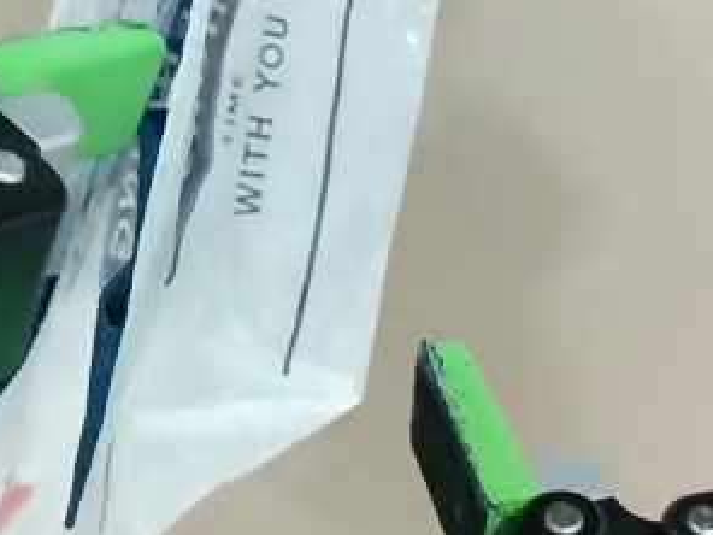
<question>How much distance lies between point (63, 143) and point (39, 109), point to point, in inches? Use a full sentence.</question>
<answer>A straight line from point (63, 143) to point (39, 109) would be 0.2 in long.</answer>
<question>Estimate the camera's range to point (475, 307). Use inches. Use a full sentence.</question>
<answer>Point (475, 307) lies at roughly 15.7 in from the camera.</answer>
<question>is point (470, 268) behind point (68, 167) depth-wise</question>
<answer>yes</answer>
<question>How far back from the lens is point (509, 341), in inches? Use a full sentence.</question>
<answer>Point (509, 341) has a depth from the camera of 15.7 in.</answer>
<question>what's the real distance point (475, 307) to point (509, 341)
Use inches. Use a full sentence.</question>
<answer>Point (509, 341) lies at a distance from point (475, 307) of about 0.9 in.</answer>
